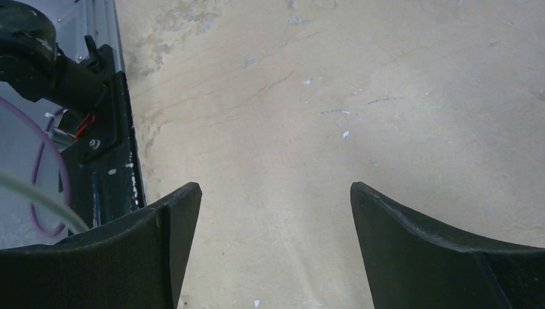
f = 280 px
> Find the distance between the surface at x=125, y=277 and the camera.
7.7 centimeters
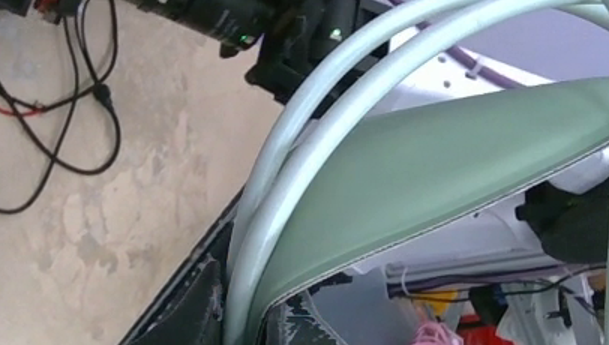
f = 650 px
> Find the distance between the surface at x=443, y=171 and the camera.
12.4 centimeters
